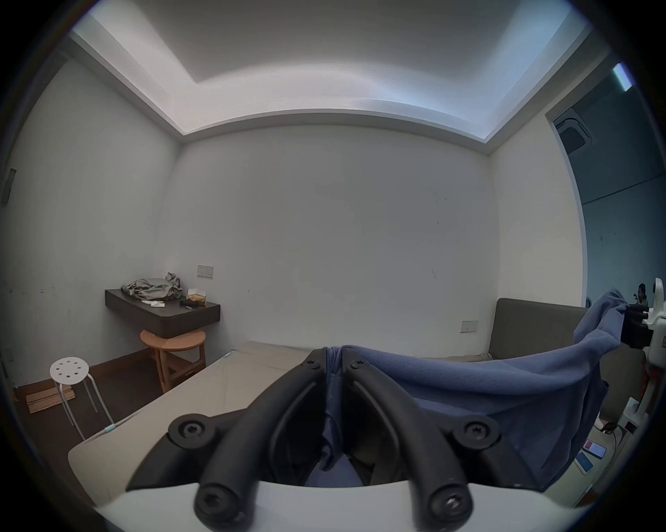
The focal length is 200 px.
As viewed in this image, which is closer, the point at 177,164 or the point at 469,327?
the point at 469,327

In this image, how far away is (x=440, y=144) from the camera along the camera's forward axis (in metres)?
1.383

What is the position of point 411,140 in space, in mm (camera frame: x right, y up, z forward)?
(672, 1095, 1397)

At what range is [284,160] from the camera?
1437 mm

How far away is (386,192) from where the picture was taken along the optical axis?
1.385m

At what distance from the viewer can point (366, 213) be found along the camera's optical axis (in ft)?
4.541

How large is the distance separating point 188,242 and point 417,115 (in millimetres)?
2331

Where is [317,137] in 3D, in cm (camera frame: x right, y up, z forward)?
(-13.8, 109.5, 143.5)

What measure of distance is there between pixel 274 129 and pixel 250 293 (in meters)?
1.460

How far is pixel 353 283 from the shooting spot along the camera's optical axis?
1367mm

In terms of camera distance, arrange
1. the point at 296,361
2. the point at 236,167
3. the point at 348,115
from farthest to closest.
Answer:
the point at 236,167
the point at 348,115
the point at 296,361

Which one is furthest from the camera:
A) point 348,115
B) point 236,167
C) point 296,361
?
point 236,167

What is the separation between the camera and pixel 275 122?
4.600ft

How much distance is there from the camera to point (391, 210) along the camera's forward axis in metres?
1.377

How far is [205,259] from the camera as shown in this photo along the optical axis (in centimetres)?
143.7

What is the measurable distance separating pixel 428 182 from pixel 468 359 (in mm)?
1455

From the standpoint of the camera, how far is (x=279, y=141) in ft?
4.762

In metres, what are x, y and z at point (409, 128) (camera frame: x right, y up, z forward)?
(0.649, 1.189, 1.335)

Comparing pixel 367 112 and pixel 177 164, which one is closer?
pixel 367 112

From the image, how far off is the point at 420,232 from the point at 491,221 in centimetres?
74.4

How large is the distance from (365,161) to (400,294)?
1.055 meters

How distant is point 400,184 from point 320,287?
0.990m
